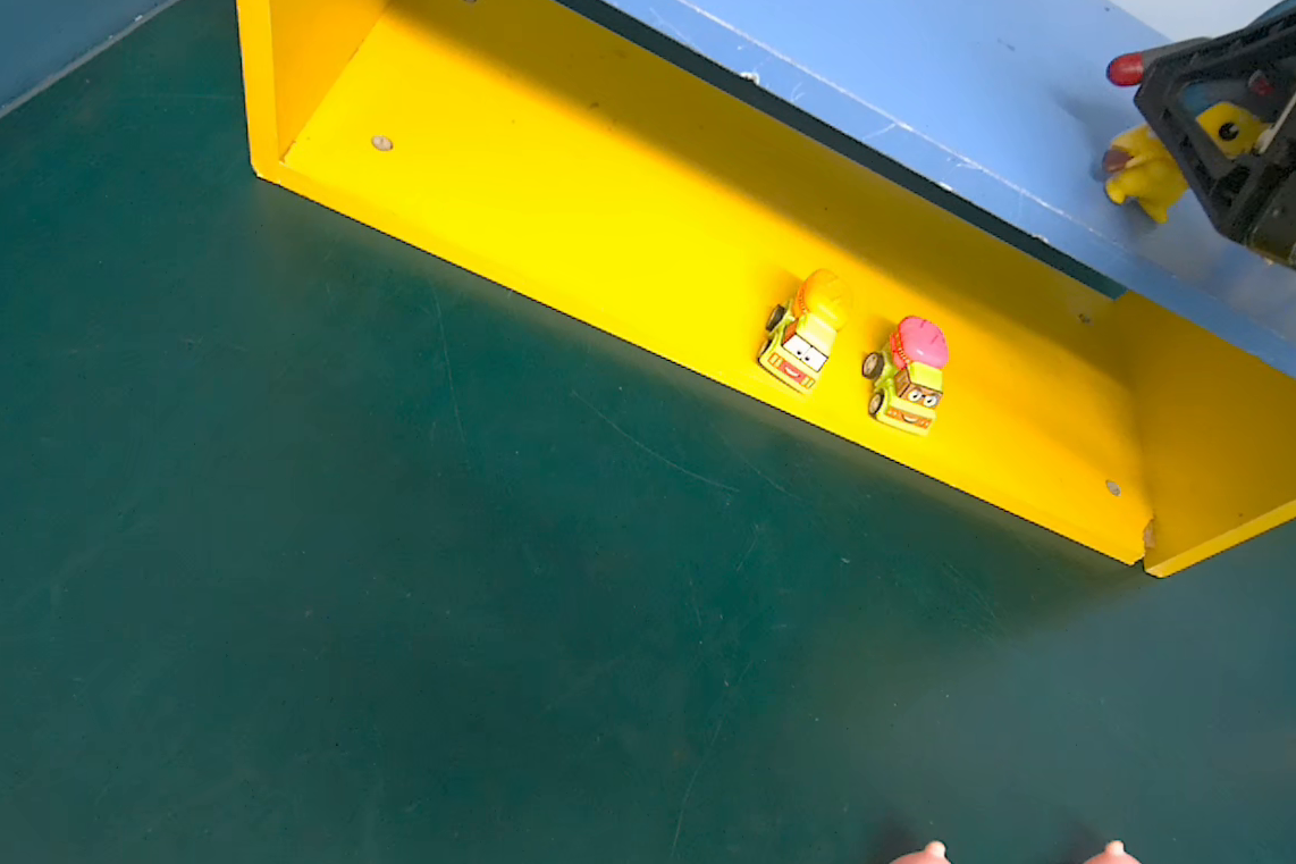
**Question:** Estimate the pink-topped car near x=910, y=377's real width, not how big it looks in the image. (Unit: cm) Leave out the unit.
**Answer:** 3.9

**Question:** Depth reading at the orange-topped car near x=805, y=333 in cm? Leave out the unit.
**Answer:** 34.9

